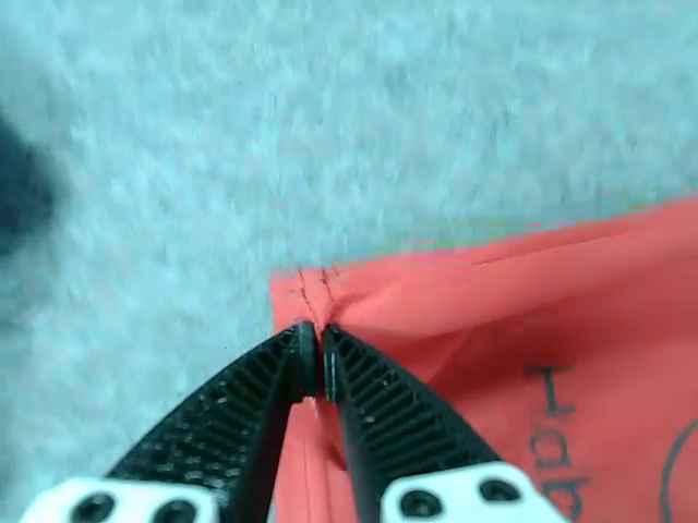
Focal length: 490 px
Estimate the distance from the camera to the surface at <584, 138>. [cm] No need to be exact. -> 20
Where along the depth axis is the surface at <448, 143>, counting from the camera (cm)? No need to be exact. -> 20
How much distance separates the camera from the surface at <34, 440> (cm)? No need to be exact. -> 17
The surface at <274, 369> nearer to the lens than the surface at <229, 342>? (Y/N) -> Y
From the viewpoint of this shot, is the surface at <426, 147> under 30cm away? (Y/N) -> Y
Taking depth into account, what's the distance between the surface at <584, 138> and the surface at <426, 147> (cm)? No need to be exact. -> 6
